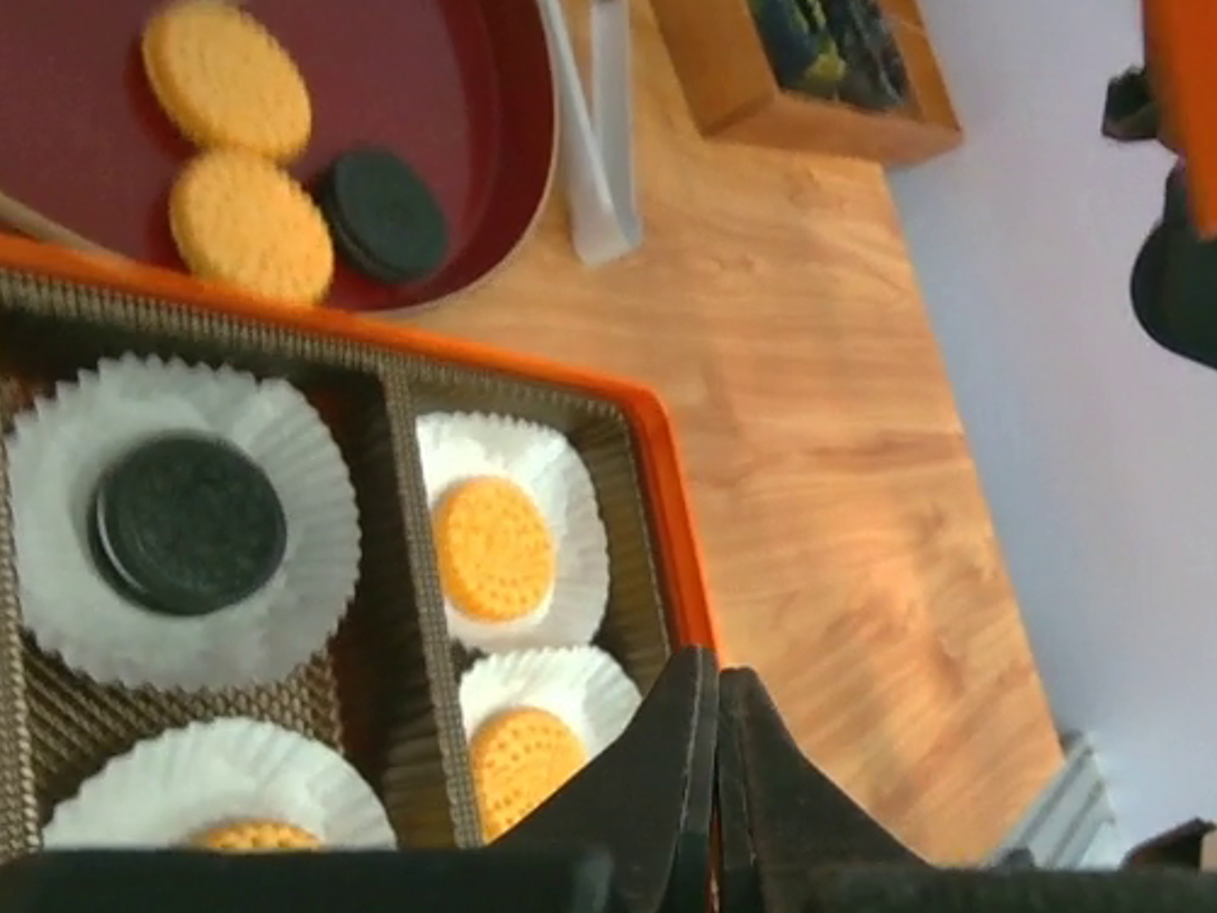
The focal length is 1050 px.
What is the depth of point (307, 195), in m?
0.333
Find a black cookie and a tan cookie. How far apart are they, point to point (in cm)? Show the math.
Black cookie: pixel (188, 511), depth ≈ 25.8 cm
Tan cookie: pixel (246, 219), depth ≈ 29.8 cm
Gap across the image ≈ 8.5 cm
Depth gap = 29.8 - 25.8 = 4.0 cm
Distance = √(gap across the image² + depth gap²) = √(8.5² + 4.0²) = 9.4 cm
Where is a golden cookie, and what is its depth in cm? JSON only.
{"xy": [224, 74], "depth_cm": 30.4}
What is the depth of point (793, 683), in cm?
50.3
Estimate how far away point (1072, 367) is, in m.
0.821
